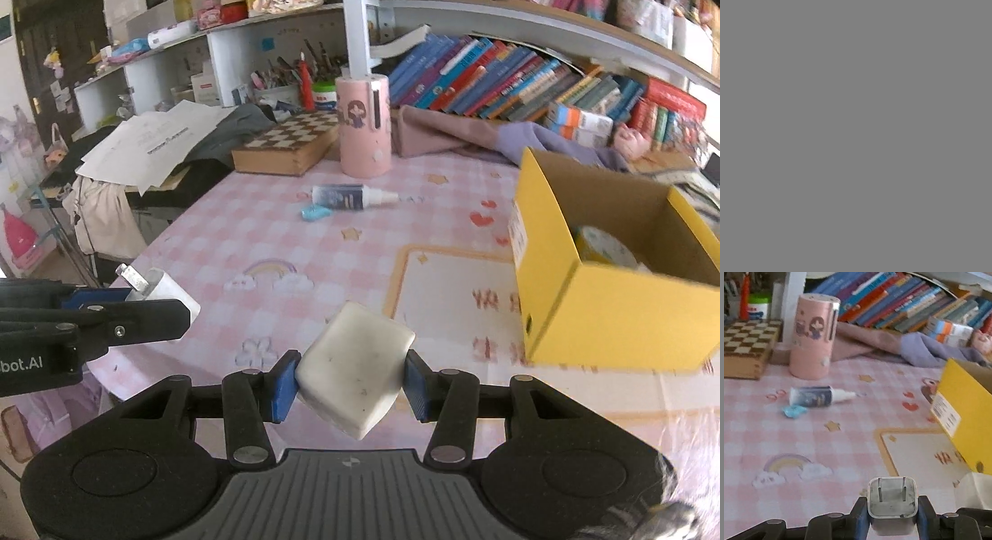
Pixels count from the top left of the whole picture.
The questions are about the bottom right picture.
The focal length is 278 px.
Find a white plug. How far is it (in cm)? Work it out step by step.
Position in the image: (892, 503)
Edges: (892, 477), (892, 535)
Span in the image = 535 − 477 = 58 px
True span ≈ 3.0 cm
Depth = focal length × true span / span in the image = 278 × 3.0 / 58 = 14.4 cm
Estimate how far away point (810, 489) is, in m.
0.322
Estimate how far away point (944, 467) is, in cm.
42.3
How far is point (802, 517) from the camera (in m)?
0.288
